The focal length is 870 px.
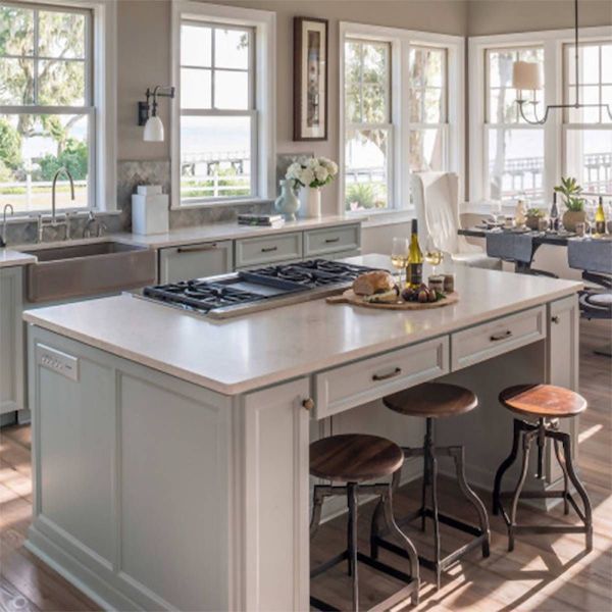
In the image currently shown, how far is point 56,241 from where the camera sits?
5309 millimetres

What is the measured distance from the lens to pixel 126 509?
2768 mm

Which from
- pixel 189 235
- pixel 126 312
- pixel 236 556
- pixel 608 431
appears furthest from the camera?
pixel 189 235

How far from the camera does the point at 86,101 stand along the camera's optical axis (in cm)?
550

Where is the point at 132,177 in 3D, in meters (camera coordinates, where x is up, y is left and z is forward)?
(0.84, 1.14, 5.70)

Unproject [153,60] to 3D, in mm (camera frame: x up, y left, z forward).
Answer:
(1612, 1002, 5707)

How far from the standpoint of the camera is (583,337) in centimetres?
673

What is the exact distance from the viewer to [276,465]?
2465 millimetres

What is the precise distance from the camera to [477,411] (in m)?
3.87

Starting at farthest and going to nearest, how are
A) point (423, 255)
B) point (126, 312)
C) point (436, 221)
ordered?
point (436, 221) → point (423, 255) → point (126, 312)

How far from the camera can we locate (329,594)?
2992mm

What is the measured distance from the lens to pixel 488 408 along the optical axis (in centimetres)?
383

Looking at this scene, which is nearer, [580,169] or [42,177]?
[42,177]

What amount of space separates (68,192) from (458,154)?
4000 mm

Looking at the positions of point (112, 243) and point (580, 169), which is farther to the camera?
point (580, 169)

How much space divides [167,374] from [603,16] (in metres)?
5.98

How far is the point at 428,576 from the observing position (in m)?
3.11

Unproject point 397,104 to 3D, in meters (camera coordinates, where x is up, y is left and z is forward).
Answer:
(1.76, -0.80, 7.59)

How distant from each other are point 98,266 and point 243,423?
9.05 feet

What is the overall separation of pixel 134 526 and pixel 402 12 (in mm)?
5800

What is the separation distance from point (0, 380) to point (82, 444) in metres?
1.89

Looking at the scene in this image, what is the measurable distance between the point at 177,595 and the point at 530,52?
6.44 metres

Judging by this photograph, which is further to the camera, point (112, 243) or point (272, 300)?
point (112, 243)
